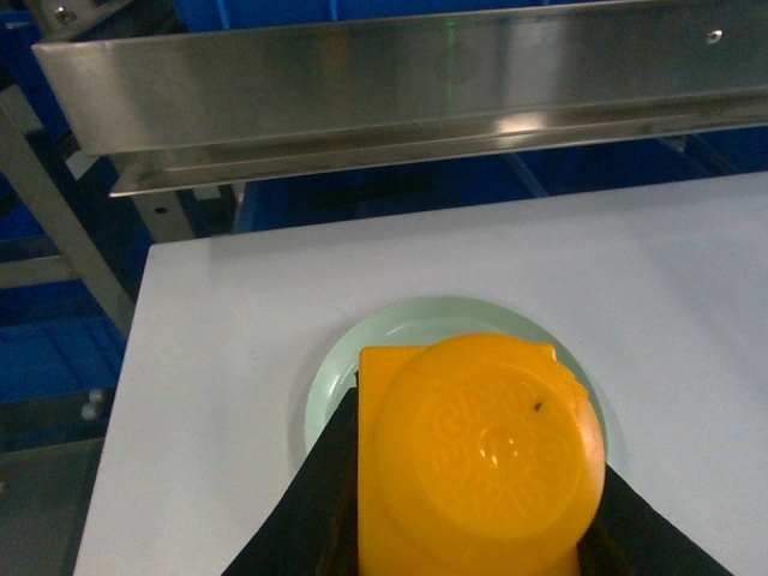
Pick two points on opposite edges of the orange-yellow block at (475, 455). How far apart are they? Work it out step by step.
True size ≈ 3.3 cm
Edges: (359, 455), (604, 455)
Size in the image = 604 - 359 = 245 px
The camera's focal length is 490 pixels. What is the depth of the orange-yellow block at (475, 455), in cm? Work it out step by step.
Depth = focal length · true size / size in the image = 490 · 3.3 / 245 = 6.6 cm
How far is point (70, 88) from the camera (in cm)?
29.3
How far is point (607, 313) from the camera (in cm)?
38.0
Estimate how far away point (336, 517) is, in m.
0.066
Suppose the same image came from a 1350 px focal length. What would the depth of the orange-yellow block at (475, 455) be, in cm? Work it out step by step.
Depth = focal length · true size / size in the image = 1350 · 3.3 / 245 = 18.2 cm
